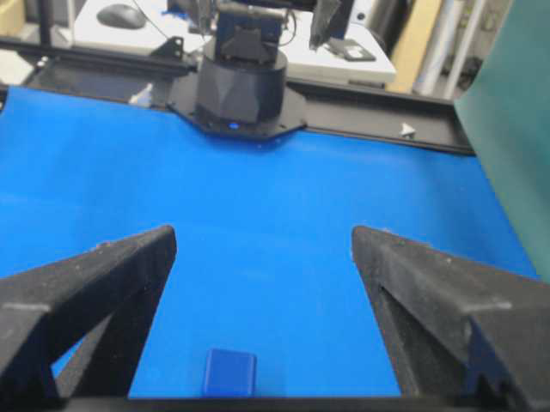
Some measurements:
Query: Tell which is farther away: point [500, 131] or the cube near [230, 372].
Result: Point [500, 131]
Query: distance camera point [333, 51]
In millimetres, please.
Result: 1136 millimetres
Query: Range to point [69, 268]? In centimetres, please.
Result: 10.1 centimetres
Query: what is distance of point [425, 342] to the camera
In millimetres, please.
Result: 118 millimetres
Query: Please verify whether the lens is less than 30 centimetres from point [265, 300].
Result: No
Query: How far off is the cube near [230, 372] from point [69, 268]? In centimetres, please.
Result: 33.7 centimetres
